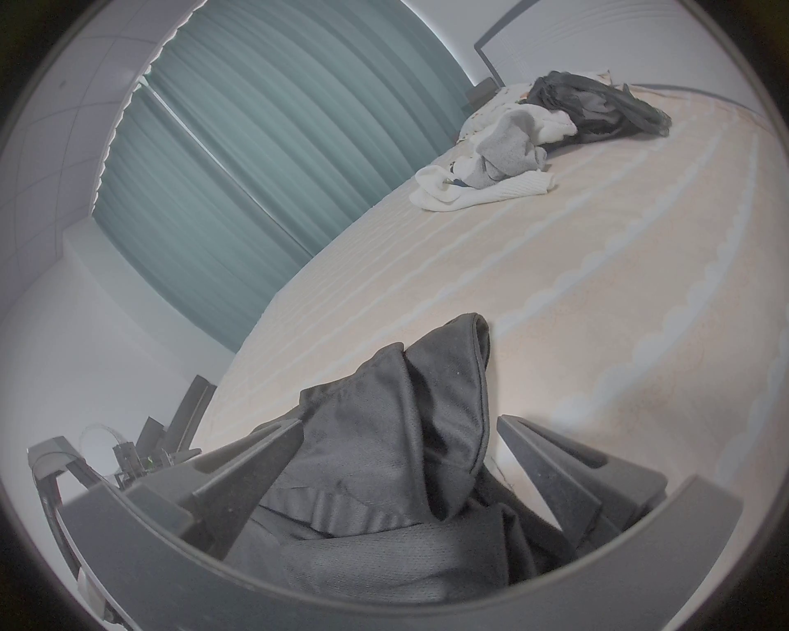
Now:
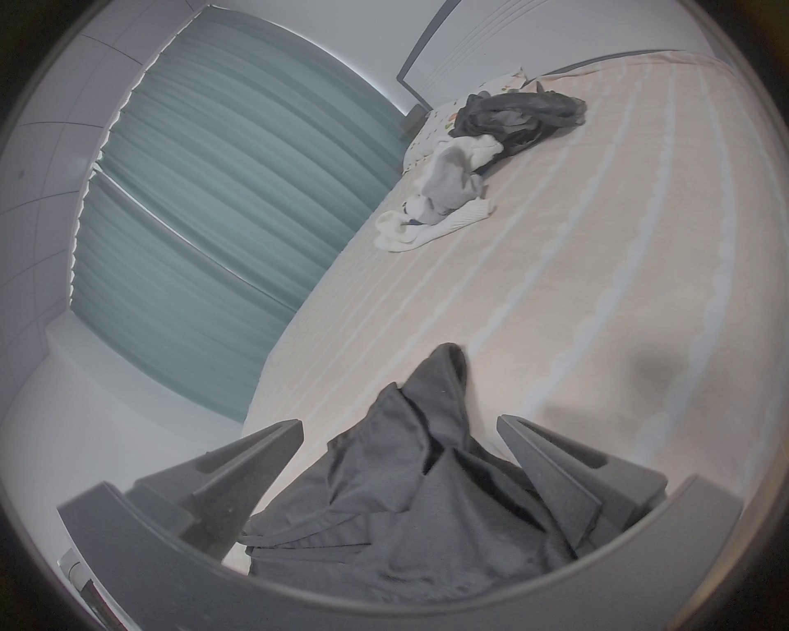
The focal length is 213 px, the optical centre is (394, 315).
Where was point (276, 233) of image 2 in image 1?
[311, 174]
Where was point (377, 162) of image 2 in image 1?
[433, 125]
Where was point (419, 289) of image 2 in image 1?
[447, 252]
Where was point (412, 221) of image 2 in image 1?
[457, 181]
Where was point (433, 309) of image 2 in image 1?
[458, 275]
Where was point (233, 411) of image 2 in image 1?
[230, 341]
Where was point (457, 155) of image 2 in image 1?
[526, 121]
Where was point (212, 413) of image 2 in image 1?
[210, 338]
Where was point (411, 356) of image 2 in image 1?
[418, 322]
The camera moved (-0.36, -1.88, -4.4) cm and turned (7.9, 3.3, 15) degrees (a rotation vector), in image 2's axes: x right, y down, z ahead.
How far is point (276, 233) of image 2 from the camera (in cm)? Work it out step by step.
In image 1: (311, 174)
Lens distortion: too large to triangulate
Depth by eye: about 134.8 cm
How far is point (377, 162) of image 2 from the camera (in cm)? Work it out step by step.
In image 1: (433, 125)
Lens distortion: too large to triangulate
Depth by eye: about 136.8 cm
